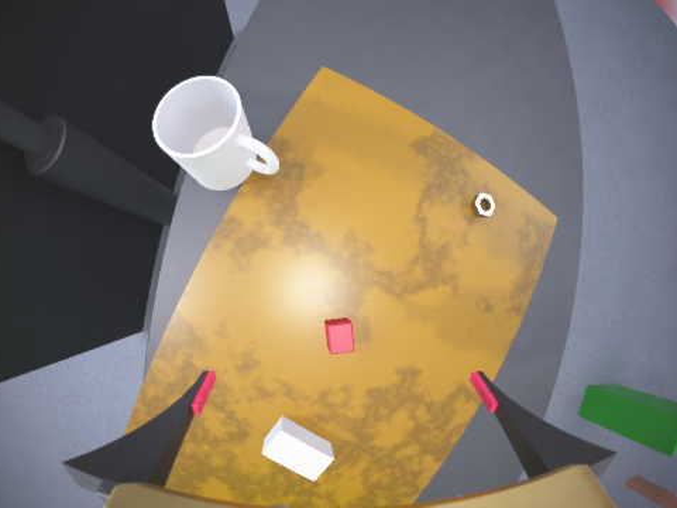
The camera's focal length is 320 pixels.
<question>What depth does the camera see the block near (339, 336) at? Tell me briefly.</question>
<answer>The block near (339, 336) has a depth from the camera of 29.4 cm.</answer>
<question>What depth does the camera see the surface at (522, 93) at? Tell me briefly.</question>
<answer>The surface at (522, 93) has a depth from the camera of 38.7 cm.</answer>
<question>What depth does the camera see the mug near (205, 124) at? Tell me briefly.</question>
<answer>The mug near (205, 124) has a depth from the camera of 30.4 cm.</answer>
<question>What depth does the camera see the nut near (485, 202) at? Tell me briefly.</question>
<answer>The nut near (485, 202) has a depth from the camera of 35.6 cm.</answer>
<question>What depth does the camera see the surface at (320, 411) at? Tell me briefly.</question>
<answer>The surface at (320, 411) has a depth from the camera of 32.3 cm.</answer>
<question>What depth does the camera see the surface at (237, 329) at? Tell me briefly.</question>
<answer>The surface at (237, 329) has a depth from the camera of 31.9 cm.</answer>
